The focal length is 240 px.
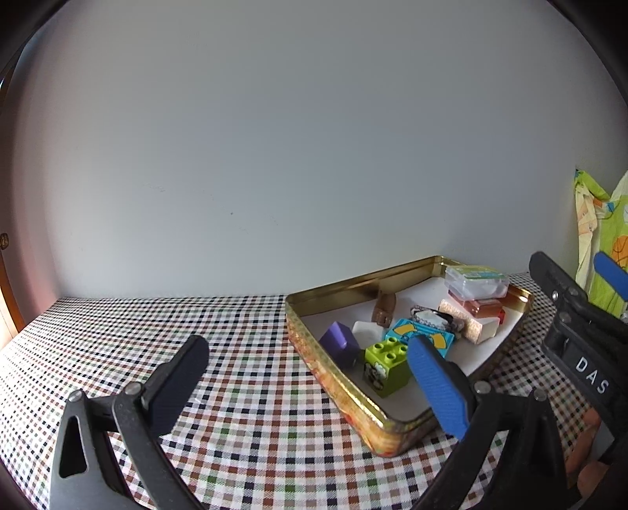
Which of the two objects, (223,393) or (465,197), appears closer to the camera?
(223,393)

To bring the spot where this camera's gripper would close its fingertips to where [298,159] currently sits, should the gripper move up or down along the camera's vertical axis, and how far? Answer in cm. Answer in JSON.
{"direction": "up", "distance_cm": 19.4}

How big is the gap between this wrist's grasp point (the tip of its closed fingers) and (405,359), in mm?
90

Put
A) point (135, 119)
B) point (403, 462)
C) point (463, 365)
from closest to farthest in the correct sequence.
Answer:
point (403, 462), point (463, 365), point (135, 119)

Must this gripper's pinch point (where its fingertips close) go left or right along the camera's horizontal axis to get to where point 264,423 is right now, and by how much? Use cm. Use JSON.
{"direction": "left", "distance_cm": 4.1}

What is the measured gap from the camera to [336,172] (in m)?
0.334

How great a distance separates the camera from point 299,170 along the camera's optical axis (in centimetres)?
33.1

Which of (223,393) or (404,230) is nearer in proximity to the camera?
(223,393)

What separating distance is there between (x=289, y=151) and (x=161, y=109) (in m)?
0.243

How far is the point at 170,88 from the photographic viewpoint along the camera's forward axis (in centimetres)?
26.3

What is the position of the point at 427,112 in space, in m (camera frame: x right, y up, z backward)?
(0.189, 0.251, -0.290)

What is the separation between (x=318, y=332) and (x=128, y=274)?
400 millimetres

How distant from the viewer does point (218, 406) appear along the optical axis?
20.0 centimetres

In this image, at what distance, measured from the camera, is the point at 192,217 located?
351 millimetres

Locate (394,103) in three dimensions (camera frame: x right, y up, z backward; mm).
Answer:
(131, 254, -288)

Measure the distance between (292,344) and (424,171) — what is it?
1.074 ft

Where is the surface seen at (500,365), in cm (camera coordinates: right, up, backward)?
(22.4, -11.3, -19.7)

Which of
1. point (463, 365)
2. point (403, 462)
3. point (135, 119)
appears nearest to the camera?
point (403, 462)

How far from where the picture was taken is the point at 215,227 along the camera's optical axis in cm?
36.0

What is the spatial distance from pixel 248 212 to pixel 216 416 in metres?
0.281

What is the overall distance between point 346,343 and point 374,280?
151 millimetres

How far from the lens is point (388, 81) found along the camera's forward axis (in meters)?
0.272

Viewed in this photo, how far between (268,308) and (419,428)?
0.952 feet

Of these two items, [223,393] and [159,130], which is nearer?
[223,393]

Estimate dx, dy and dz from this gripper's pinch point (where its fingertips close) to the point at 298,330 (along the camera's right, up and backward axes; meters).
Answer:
(-0.010, -0.024, -0.093)

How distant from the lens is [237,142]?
31.0 cm

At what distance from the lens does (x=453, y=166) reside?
32.6 cm
